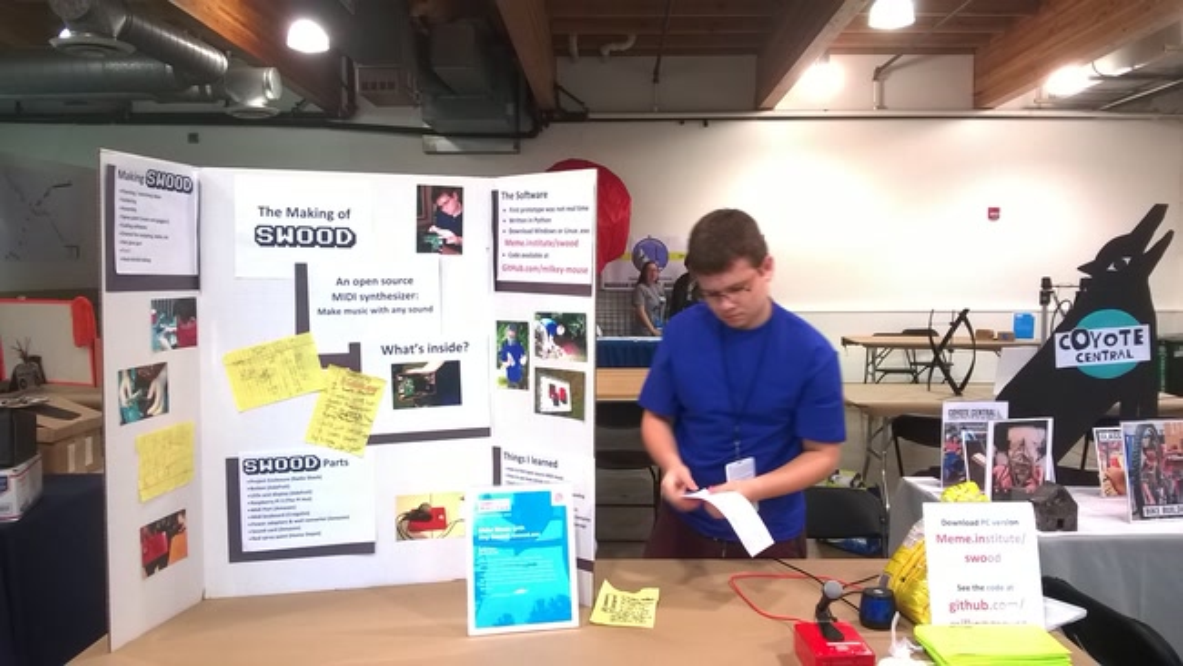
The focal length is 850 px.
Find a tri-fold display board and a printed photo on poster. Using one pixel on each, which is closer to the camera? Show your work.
Tri-fold display board: at (333, 373), depth ≈ 173.4 cm
Printed photo on poster: at (1154, 468), depth ≈ 218.5 cm
Comparison: 173.4 < 218.5
Closer to the camera: tri-fold display board
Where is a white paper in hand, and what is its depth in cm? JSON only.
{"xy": [739, 517], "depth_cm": 165.6}
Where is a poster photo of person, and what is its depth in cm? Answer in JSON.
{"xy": [1020, 455], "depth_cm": 225.6}
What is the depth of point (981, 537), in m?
1.568
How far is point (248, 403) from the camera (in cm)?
171.6
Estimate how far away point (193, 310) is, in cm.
168.6
